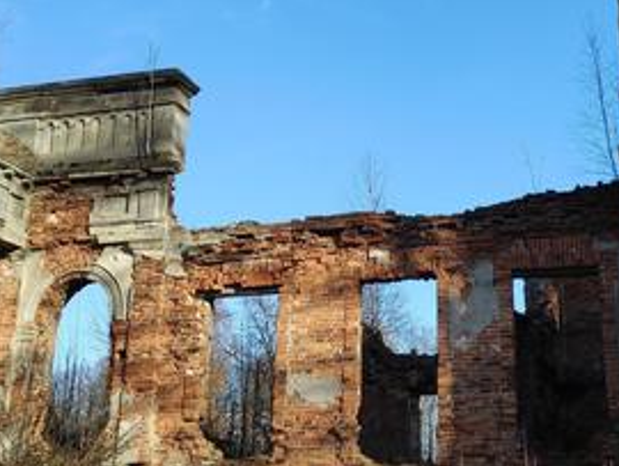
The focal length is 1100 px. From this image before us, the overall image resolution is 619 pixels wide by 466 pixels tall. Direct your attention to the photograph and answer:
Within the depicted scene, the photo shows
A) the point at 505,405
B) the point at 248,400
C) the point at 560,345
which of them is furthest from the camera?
the point at 248,400

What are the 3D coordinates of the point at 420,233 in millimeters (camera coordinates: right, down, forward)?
(1553, -3, 15375)

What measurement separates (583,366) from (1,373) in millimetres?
8973

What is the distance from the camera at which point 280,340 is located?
15.8 metres

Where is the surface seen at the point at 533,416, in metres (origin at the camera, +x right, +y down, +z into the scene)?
(3.27, 2.67, 16.23)

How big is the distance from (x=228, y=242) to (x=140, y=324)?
175 centimetres

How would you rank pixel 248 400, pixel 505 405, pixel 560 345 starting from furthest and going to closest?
1. pixel 248 400
2. pixel 560 345
3. pixel 505 405

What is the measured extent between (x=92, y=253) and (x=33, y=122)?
2.90 m

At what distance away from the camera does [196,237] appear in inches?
673

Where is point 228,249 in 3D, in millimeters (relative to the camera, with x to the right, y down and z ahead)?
(-1190, 221, 16691)

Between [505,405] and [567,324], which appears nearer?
[505,405]

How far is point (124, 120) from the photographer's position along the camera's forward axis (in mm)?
18304

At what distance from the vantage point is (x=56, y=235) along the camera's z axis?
712 inches

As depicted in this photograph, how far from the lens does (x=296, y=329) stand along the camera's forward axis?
620 inches

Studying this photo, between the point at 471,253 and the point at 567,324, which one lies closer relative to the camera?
the point at 471,253

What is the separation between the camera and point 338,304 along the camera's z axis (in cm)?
1563

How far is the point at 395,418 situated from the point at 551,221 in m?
6.09

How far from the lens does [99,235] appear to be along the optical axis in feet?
57.9

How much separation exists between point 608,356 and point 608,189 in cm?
224

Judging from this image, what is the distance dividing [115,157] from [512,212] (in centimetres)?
678

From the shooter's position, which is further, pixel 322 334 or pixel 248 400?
pixel 248 400

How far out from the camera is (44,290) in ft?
59.1

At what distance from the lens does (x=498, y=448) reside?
46.1ft
